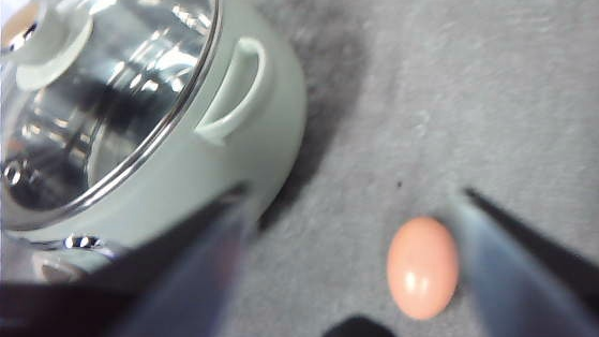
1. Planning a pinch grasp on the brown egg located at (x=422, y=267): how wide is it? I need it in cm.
Something like 4.2 centimetres.
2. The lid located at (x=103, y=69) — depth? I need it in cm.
I'd estimate 42.4 centimetres.
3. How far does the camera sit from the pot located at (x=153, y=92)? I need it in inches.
That's 17.4 inches.
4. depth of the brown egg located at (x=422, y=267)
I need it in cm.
Somewhere near 28.2 centimetres.
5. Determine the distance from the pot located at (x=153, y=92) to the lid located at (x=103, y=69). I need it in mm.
Roughly 45 millimetres in a straight line.
